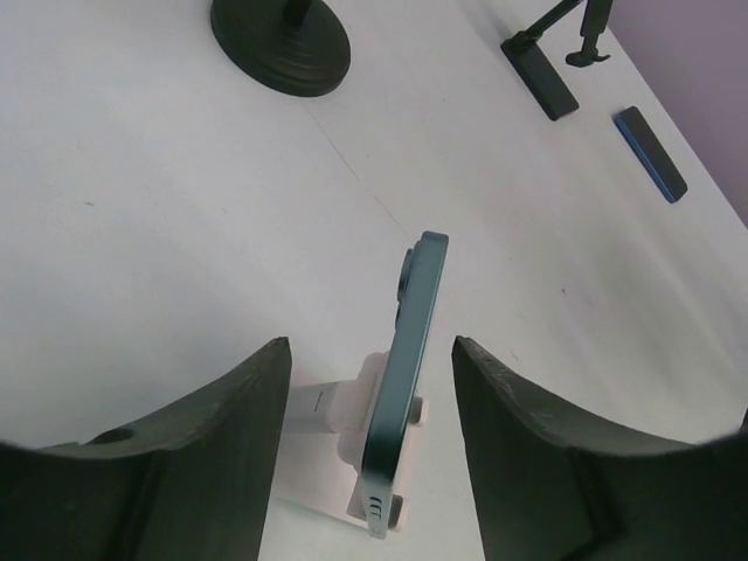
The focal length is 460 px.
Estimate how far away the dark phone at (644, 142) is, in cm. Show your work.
True size ≈ 14.7 cm
Opposite edges: (623, 111), (681, 197)
Apparent size = √((681 − 623)² + (197 − 111)²) = 104 px
Distance from the camera = focal length × true size ÷ apparent size = 460 × 14.7 ÷ 104 = 65.0 cm
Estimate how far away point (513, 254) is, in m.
0.42
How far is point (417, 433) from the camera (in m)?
0.30
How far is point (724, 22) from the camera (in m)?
0.71
